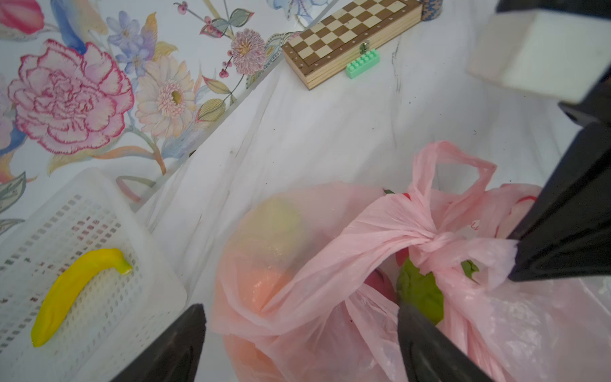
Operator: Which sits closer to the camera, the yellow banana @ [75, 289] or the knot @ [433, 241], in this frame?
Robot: The knot.
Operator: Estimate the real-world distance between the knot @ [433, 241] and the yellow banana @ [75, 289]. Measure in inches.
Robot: Around 19.4 in.
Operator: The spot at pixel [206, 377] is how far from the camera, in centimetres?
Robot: Around 26.3 cm.
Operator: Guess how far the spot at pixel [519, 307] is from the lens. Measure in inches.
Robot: Around 5.0 in.
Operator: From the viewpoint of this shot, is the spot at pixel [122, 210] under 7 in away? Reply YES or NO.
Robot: NO.
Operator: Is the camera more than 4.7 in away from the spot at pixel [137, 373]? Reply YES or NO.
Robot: NO.
